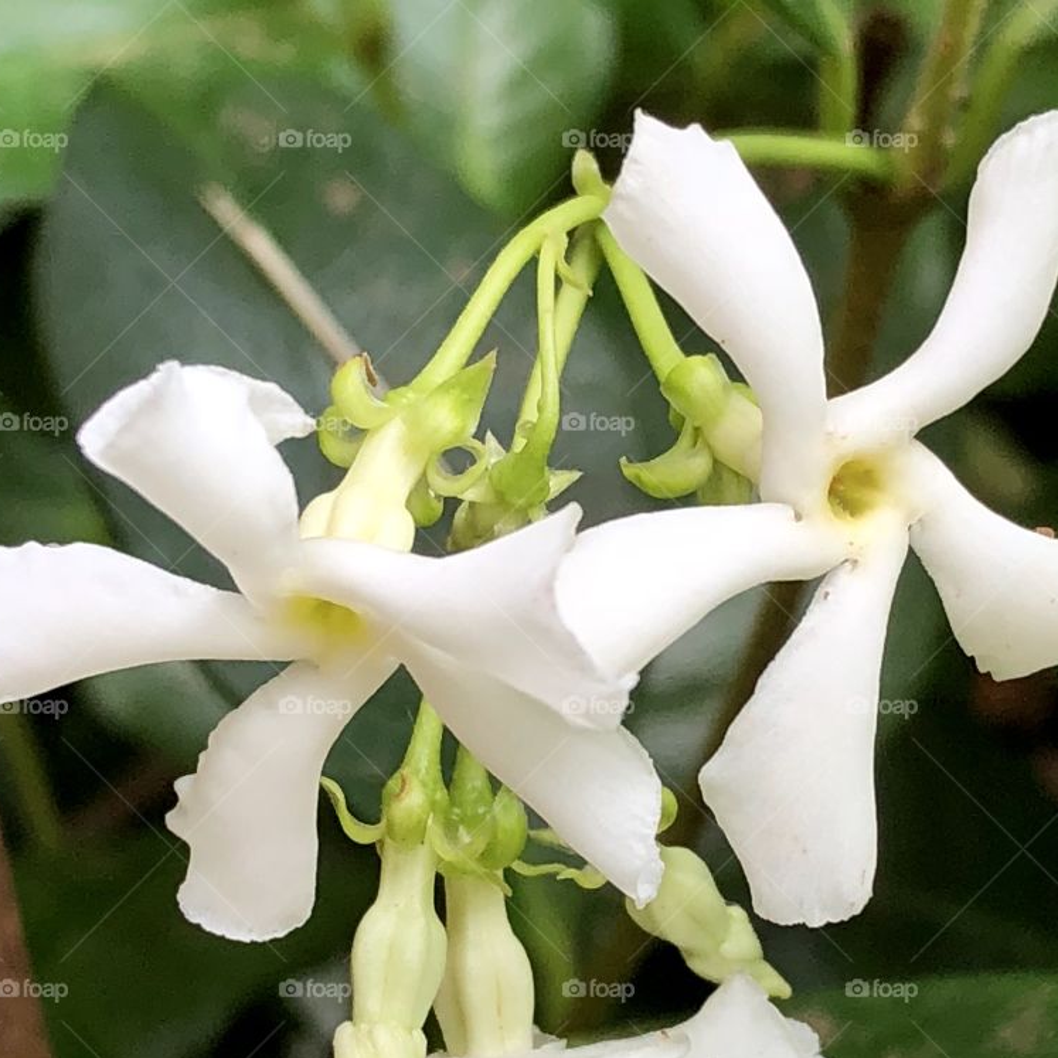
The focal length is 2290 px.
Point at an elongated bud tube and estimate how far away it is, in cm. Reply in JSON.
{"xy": [391, 985], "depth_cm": 7.7}
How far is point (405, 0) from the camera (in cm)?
11.3
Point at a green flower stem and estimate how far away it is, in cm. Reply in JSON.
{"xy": [502, 285], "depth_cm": 7.6}
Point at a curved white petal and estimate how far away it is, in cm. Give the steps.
Position in the image: (812, 752)
Edge pixels: (778, 922), (891, 529)
Apparent span = sqrt((891 - 778)^2 + (922 - 529)^2) = 409 px
Actual span: about 1.3 cm
Distance = focal length * actual span / apparent span = 2290 * 1.3 / 409 = 7.3 cm
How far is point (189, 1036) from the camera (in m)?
0.114
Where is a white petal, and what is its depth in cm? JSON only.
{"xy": [68, 625], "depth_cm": 6.9}
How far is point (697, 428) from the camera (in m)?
0.078
